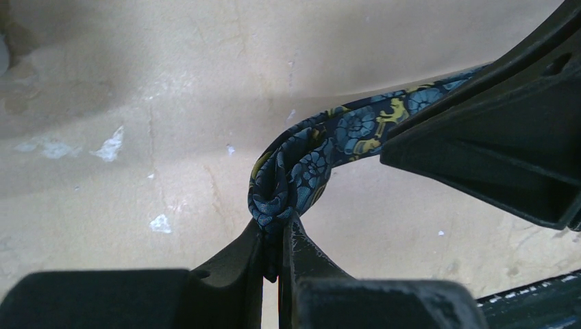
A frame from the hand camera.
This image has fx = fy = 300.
Quick one: depth of the spot at pixel (568, 218)?
[a] 11cm
[b] 5cm
=> [a]
Quick one: depth of the spot at pixel (412, 76)?
[a] 23cm
[b] 43cm
=> [a]
Quick one: depth of the spot at pixel (280, 247)?
[a] 7cm
[b] 5cm
[c] 18cm
[d] 12cm
=> [d]
Quick one: depth of the spot at pixel (471, 268)?
[a] 18cm
[b] 30cm
=> [b]
